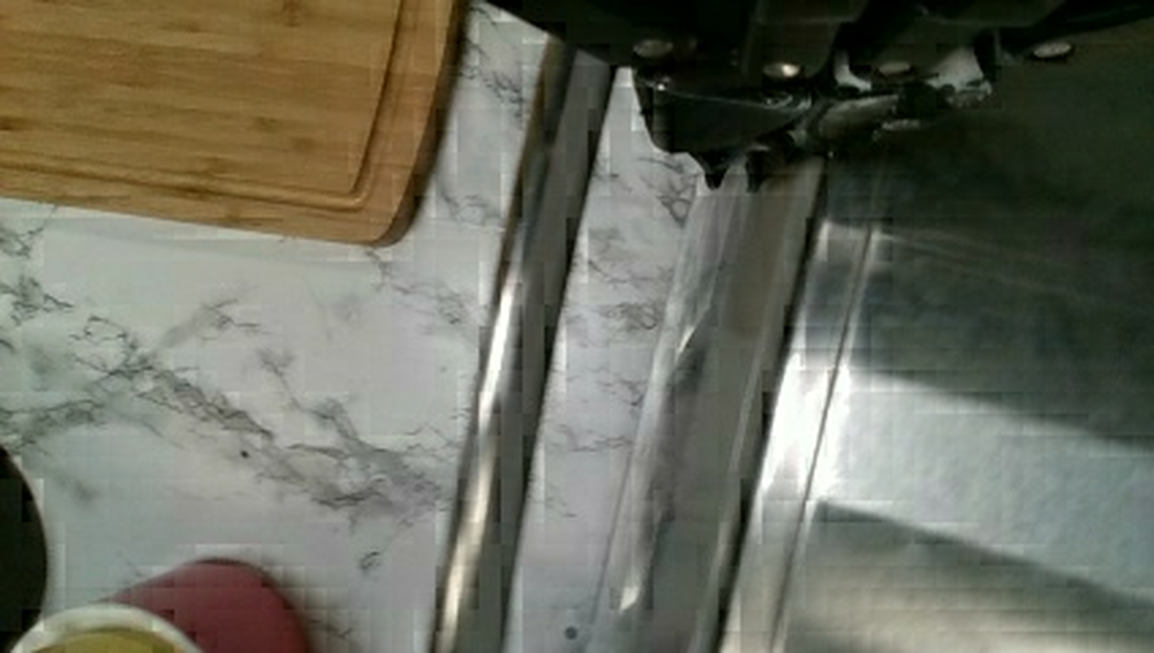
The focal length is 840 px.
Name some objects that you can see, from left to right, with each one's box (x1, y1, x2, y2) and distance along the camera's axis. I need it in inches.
1. wooden cutting board: [0, 0, 460, 242]; 15.7 in
2. black round object: [0, 452, 46, 653]; 17.4 in
3. red cup: [109, 560, 308, 653]; 15.2 in

